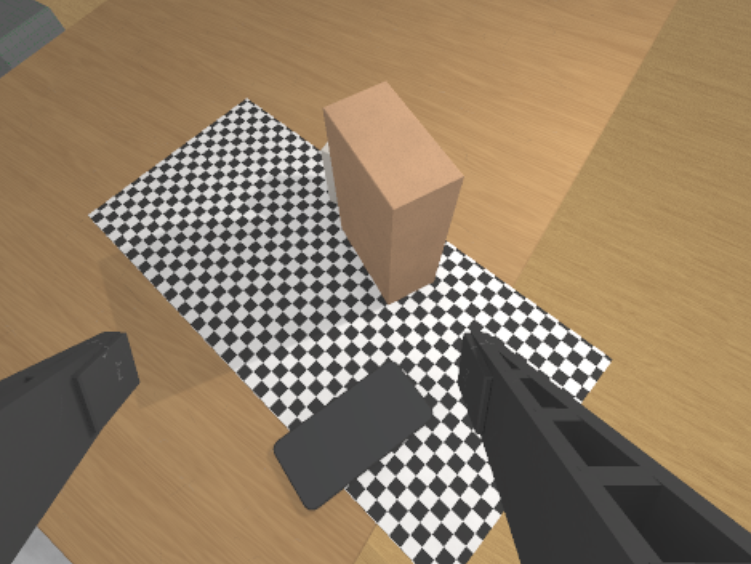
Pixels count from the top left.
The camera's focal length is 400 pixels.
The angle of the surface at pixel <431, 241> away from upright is 0 deg.
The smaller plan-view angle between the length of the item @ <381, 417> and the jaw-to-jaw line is 36 deg.
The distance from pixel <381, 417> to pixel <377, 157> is 259 millimetres.
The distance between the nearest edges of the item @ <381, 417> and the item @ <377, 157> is 69 millimetres.
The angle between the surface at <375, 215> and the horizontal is 90 deg.
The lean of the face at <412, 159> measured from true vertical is 90 deg.
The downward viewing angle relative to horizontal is 65 deg.
